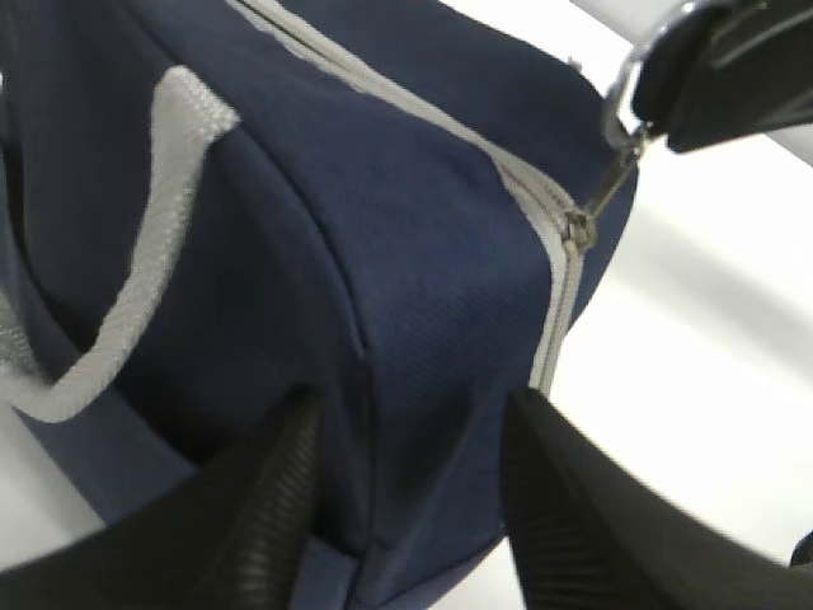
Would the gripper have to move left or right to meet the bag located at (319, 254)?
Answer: I'd say left.
